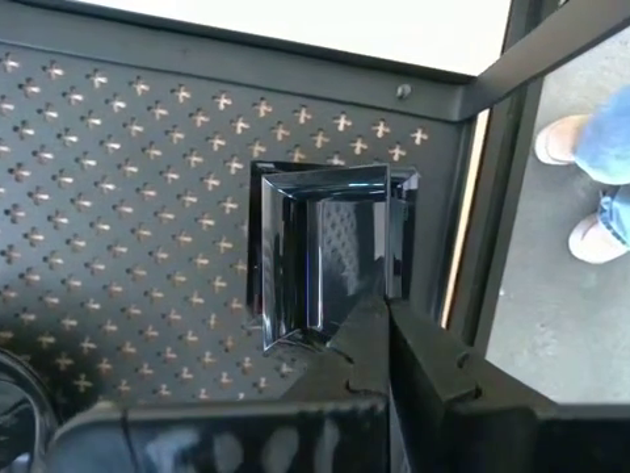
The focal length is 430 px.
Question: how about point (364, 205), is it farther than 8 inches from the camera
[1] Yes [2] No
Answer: 2

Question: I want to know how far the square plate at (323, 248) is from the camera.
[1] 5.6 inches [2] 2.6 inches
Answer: 1

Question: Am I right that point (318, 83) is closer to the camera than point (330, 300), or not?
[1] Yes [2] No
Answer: 2

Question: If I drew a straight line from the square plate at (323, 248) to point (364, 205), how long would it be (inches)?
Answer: 0.8 inches

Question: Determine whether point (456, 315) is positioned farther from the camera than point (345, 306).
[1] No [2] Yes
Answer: 2

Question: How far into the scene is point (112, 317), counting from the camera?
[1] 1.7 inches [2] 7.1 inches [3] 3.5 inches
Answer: 2

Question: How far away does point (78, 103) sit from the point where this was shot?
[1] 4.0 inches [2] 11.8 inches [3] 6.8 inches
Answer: 3

